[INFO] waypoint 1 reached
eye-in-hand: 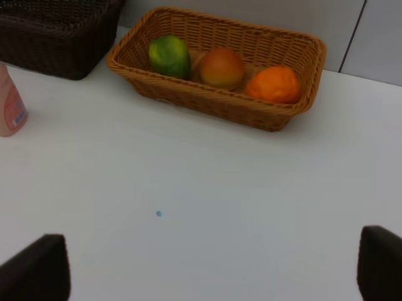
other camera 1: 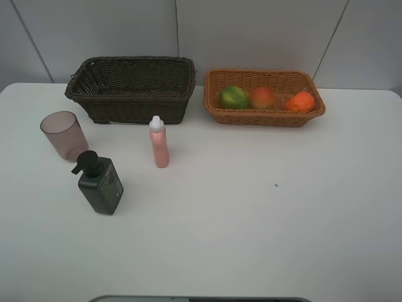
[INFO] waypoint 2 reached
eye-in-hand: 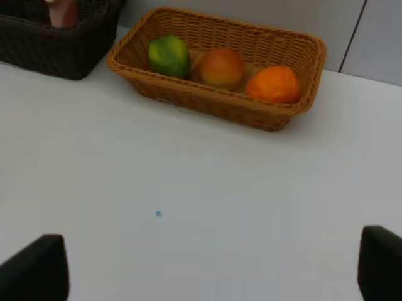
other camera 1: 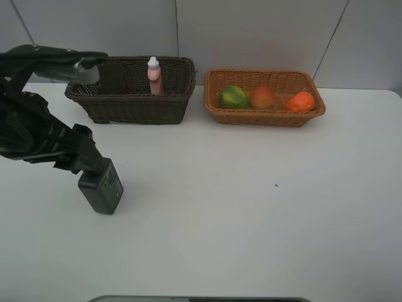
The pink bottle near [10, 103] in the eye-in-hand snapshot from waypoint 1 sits 18.8 inches from the camera.
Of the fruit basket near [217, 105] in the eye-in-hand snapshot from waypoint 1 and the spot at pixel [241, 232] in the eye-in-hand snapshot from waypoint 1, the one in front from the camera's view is the spot at pixel [241, 232] in the eye-in-hand snapshot from waypoint 1.
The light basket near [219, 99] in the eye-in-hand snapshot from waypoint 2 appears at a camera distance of 19.3 inches.
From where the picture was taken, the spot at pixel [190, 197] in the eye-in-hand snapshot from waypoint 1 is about 17.9 inches away.
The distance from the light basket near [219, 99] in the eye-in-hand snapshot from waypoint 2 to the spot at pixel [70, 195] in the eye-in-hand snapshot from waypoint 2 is 8.5 inches.
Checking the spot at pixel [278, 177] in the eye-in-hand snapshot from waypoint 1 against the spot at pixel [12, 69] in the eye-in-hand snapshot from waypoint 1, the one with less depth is the spot at pixel [278, 177] in the eye-in-hand snapshot from waypoint 1.
